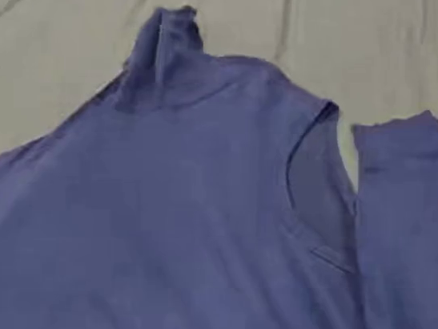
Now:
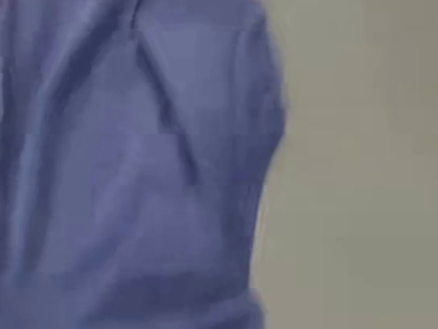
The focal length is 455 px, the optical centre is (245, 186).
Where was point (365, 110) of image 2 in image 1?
out of view
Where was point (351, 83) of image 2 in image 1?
out of view
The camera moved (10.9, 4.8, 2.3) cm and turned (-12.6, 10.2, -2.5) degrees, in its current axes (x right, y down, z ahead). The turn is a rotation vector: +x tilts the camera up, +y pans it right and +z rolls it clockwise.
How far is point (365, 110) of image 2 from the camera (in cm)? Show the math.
Match in image 1: out of view, so can't triangulate
Depth: about 30.7 cm
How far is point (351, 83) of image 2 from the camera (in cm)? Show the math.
Match in image 1: out of view, so can't triangulate
Depth: about 31.9 cm
